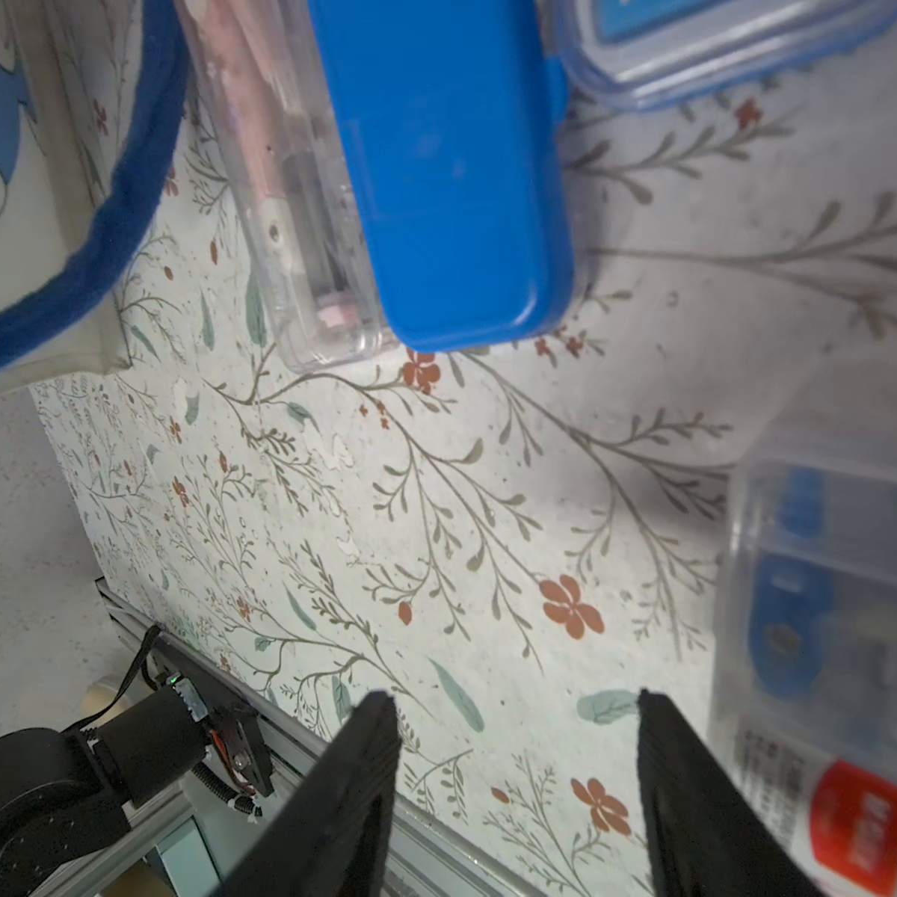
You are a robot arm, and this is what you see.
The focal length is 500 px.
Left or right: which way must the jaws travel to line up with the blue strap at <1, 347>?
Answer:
Left.
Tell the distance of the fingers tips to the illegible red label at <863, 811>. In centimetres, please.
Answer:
Approximately 6.0 cm.
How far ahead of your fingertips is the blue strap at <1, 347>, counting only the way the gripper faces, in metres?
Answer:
Approximately 0.072 m.
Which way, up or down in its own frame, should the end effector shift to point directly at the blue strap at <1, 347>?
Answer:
Up.
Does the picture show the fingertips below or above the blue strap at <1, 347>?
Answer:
Below.
